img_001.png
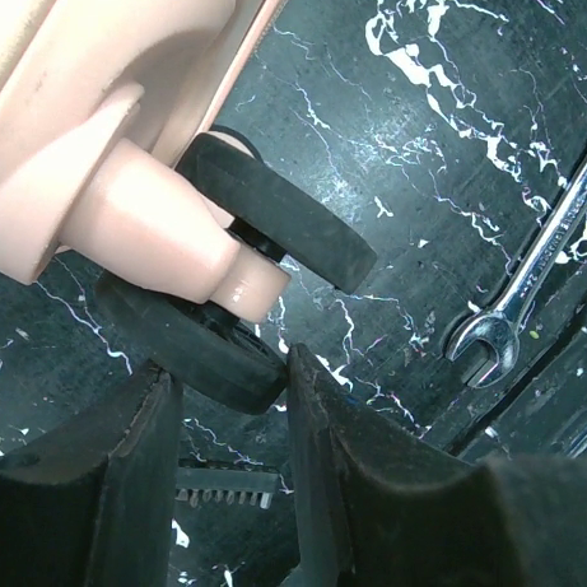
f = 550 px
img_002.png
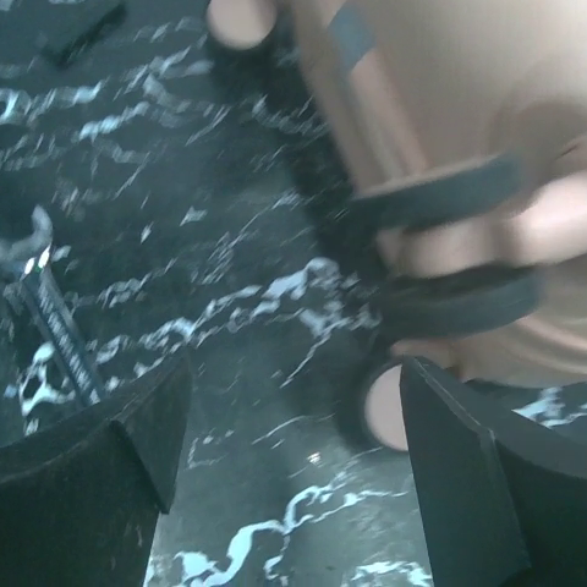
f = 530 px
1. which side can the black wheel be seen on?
Right.
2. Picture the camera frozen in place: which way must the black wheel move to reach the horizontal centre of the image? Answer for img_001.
Right.
